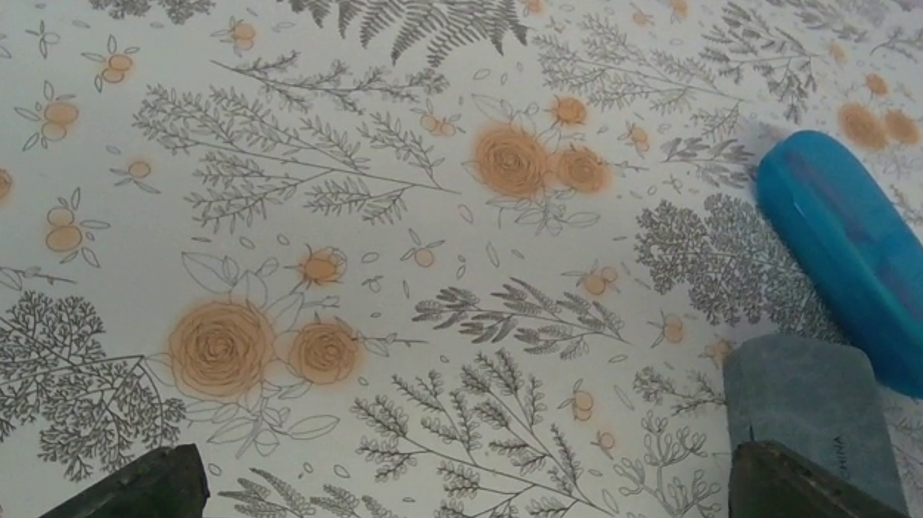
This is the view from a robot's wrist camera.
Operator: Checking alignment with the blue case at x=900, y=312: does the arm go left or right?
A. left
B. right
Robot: B
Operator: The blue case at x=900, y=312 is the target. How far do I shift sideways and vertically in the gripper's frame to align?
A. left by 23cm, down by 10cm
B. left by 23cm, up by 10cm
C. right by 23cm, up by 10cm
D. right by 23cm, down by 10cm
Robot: D
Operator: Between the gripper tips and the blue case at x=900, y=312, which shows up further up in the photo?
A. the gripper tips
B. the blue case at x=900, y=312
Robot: B
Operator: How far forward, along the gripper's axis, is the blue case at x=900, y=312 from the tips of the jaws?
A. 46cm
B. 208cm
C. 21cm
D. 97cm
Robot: C
